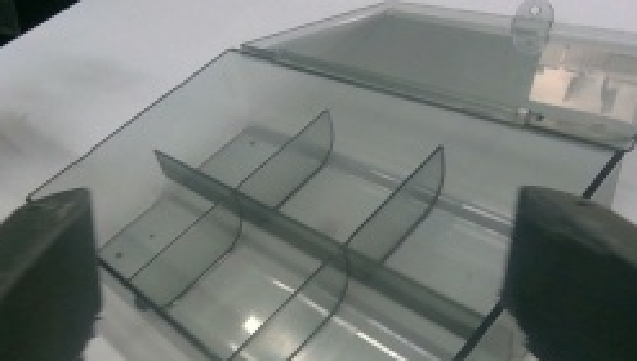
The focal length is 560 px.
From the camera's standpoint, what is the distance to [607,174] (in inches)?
6.49

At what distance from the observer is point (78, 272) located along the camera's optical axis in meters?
0.089

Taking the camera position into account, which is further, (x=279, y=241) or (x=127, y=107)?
(x=127, y=107)

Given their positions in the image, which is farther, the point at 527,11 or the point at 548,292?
the point at 527,11

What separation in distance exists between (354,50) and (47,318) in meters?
0.280

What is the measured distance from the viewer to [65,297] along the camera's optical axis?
0.083 m

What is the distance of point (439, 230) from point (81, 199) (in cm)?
15.3

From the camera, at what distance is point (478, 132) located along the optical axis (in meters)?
0.206

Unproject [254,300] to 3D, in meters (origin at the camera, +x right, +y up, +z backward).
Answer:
(-0.025, -0.046, -0.213)

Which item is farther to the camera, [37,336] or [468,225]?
[468,225]

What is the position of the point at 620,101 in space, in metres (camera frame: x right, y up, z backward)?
(0.126, 0.032, -0.253)

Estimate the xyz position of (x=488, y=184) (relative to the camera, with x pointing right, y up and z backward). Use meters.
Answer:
(0.063, -0.002, -0.217)

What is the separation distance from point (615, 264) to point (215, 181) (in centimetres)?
17.9

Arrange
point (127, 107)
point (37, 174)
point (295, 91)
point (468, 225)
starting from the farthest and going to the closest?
point (127, 107) > point (37, 174) > point (295, 91) > point (468, 225)

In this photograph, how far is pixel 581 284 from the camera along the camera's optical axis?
0.084 m

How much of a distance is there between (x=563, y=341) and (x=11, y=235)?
0.281 feet

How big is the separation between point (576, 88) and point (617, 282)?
21.1cm

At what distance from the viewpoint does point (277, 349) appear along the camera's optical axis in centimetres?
19.3

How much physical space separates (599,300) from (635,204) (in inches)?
5.95

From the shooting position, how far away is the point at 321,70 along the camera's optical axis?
0.249 metres

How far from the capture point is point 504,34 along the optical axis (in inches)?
12.25

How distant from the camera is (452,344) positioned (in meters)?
0.182

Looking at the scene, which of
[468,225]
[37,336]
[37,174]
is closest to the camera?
[37,336]
